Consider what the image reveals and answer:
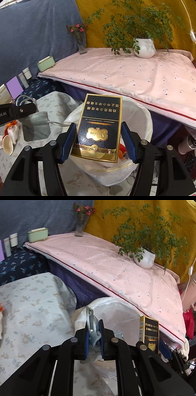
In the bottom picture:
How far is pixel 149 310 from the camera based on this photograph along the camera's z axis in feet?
1.04

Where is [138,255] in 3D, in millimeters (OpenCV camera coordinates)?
(278, -284, 537)

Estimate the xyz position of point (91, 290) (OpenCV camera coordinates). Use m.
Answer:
(-0.047, -0.054, 0.646)

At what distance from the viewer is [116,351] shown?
0.07 meters

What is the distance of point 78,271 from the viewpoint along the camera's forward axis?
15.55 inches

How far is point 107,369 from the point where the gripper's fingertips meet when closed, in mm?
157

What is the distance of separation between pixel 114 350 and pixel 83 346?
1.06 inches

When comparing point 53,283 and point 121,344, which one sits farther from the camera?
point 53,283

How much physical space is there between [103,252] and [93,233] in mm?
571

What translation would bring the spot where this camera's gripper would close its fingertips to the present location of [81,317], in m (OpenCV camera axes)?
(-0.042, 0.022, 0.127)

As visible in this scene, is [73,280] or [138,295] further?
[73,280]

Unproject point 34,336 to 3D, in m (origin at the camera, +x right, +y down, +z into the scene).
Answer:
(-0.174, 0.109, 0.198)

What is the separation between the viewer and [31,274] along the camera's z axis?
59.9cm

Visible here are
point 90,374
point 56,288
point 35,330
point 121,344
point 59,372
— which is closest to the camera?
point 59,372

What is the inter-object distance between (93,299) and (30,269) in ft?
1.86

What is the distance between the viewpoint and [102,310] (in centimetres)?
35.8

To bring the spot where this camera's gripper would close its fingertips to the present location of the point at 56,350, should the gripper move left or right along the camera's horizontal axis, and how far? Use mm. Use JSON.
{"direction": "left", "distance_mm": 31}

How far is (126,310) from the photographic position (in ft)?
1.17

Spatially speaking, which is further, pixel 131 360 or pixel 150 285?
pixel 150 285

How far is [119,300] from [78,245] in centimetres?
56.2

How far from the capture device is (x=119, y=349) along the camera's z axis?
0.06 meters

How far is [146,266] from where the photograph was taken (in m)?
0.57

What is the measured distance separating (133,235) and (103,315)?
1.645 ft

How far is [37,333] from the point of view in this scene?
20.6 cm

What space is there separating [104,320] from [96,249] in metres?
0.50

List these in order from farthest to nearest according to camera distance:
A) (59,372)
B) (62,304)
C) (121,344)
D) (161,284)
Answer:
(161,284)
(62,304)
(121,344)
(59,372)

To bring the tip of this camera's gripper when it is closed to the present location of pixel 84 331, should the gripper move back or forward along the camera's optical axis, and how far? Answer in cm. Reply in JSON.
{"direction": "back", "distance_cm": 3.9}
